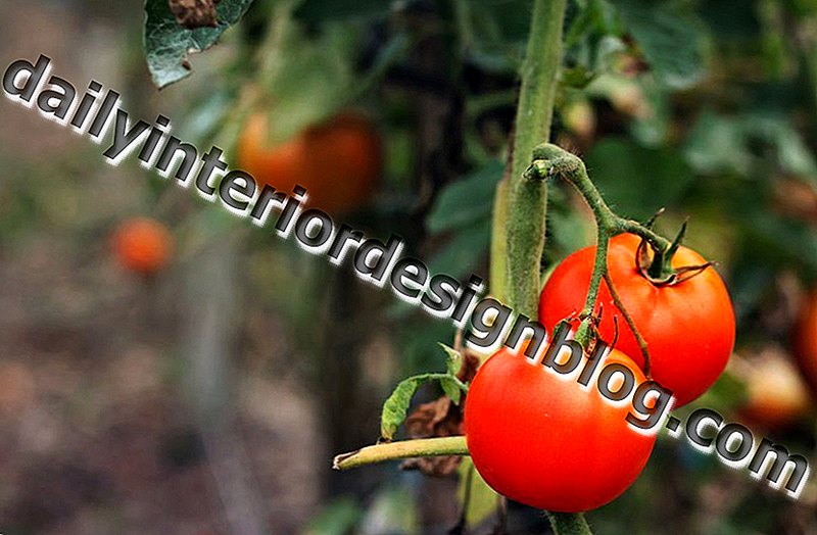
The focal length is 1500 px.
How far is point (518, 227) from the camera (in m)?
0.549
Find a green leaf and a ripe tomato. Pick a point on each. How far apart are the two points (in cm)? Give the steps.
Green leaf: at (405, 396), depth ≈ 54.3 cm
Ripe tomato: at (656, 313), depth ≈ 53.1 cm
Offset across the image ≈ 9.4 cm
Depth offset = 54.3 - 53.1 = 1.2 cm
Total distance = √(offset across the image² + depth offset²) = √(9.4² + 1.2²) = 9.5 cm
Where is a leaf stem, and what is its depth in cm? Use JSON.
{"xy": [401, 451], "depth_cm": 53.7}
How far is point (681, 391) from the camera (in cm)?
54.1
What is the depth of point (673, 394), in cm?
53.9
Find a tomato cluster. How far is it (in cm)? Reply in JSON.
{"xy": [572, 418], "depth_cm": 49.5}
